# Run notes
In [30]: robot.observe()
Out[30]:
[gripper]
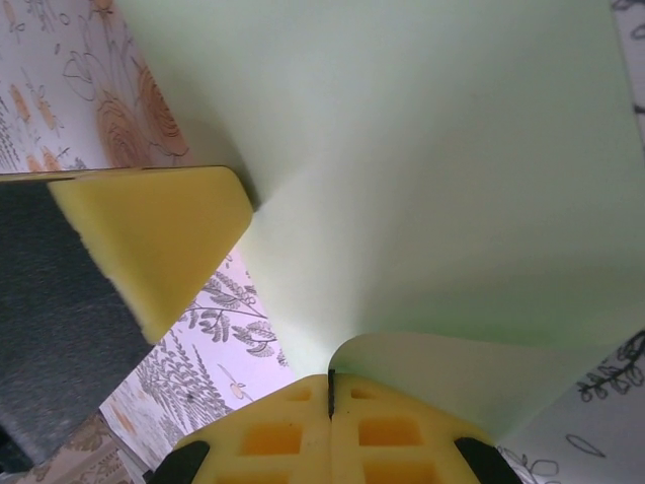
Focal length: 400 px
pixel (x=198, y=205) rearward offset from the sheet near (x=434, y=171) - 2.2 centimeters
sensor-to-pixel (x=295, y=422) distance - 7.0 centimeters
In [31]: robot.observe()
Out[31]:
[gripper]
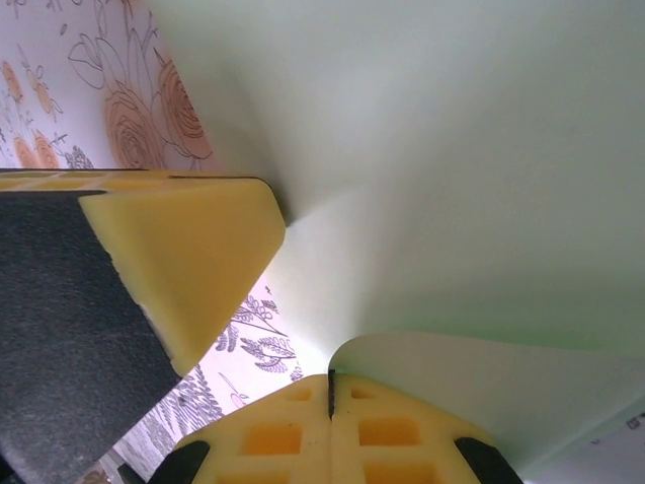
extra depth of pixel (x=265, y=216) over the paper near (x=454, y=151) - 2.6 centimeters
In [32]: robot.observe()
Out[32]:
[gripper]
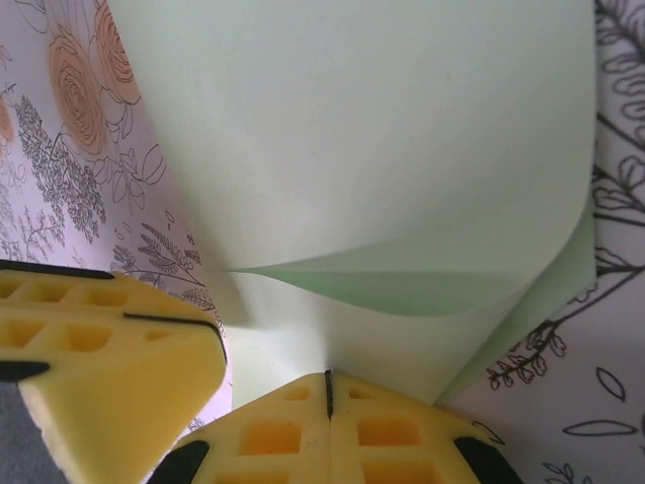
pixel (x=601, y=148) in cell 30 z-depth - 4.8 centimeters
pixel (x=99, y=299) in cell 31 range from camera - 6.3 centimeters
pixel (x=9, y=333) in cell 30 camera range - 6.8 centimeters
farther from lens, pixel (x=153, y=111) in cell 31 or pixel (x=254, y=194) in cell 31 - pixel (x=153, y=111) in cell 31
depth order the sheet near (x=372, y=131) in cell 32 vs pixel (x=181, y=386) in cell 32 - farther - pixel (x=181, y=386) in cell 32
